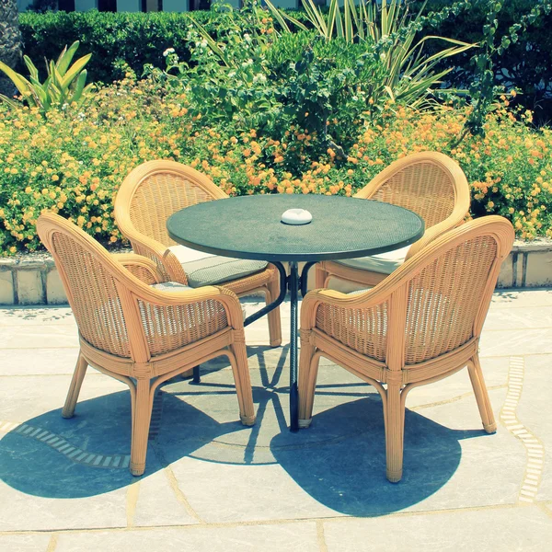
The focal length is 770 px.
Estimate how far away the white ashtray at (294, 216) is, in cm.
320.7
